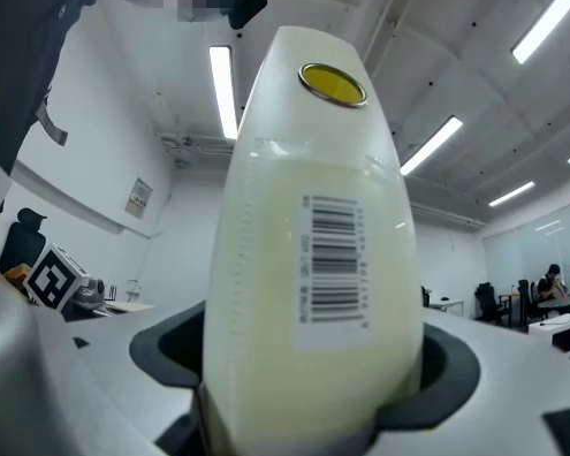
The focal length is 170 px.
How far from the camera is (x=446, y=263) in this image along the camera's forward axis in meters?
3.29

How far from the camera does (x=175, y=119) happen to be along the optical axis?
7.366ft

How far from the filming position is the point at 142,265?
2.69 m

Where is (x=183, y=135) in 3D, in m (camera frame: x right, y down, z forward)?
(-1.614, -1.426, 2.300)

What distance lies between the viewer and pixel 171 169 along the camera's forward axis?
10.214ft

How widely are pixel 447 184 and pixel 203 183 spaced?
6.00 metres

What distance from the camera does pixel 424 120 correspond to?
6.839ft

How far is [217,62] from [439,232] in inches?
215.91

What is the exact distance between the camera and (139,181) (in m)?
2.34

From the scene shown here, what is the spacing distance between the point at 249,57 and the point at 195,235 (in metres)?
2.96

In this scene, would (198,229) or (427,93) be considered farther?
(198,229)

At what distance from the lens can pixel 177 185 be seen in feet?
10.78

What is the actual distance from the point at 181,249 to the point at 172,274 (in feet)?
1.59

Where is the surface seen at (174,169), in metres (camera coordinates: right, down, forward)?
(-2.366, -1.197, 3.235)

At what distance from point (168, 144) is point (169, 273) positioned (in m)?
2.35

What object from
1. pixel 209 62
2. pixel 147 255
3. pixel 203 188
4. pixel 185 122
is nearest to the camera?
pixel 209 62

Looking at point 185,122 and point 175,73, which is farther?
point 185,122

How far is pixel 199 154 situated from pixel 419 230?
5.20 m

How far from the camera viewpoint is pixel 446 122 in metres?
1.31

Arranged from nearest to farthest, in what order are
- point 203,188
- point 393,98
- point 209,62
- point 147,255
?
point 209,62 < point 393,98 < point 147,255 < point 203,188

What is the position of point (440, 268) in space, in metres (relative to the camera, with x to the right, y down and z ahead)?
(3.701, 1.057, 3.248)

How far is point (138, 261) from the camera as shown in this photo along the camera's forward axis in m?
2.60

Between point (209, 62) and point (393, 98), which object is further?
point (393, 98)
